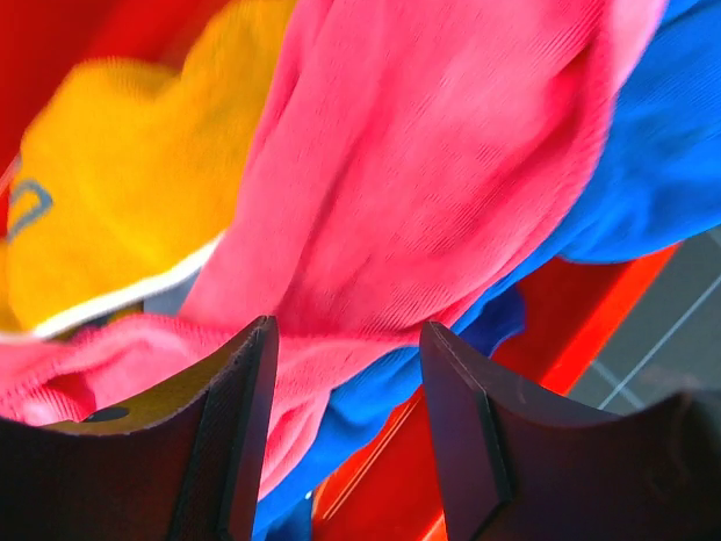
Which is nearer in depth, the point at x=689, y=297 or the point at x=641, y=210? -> The point at x=641, y=210
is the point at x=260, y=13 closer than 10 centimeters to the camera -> No
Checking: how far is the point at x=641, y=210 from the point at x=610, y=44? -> 7.7 centimeters
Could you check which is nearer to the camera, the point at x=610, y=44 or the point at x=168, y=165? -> The point at x=610, y=44
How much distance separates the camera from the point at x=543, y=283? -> 21.4 centimeters
